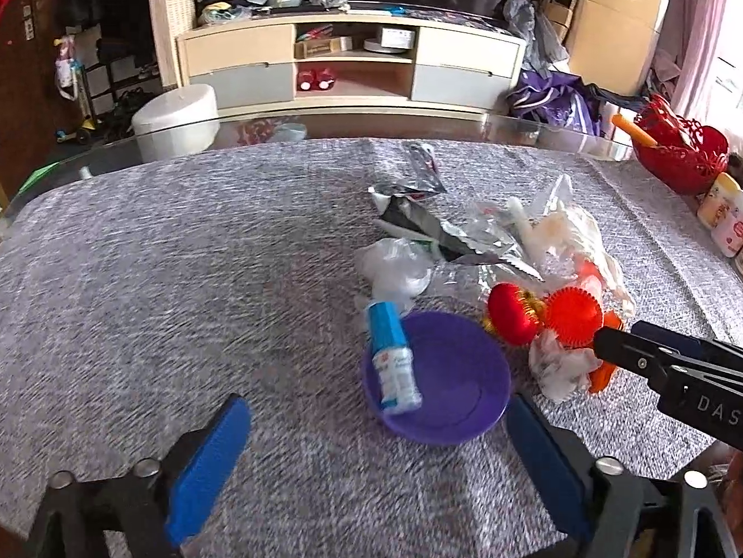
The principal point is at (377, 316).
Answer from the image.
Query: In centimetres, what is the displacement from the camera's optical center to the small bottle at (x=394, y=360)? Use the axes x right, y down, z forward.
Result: (0.6, 2.8, 16.4)
